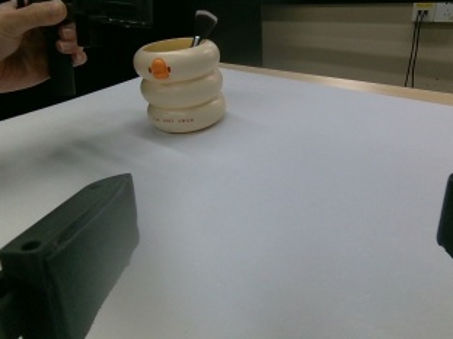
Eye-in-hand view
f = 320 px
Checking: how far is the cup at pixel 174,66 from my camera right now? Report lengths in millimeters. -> Around 344 millimeters.
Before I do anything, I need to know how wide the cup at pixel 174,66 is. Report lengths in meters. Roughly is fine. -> Around 0.09 meters.
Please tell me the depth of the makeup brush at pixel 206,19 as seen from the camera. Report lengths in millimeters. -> Around 382 millimeters.
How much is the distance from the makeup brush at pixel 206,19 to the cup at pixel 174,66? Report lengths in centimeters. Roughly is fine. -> Around 8 centimeters.
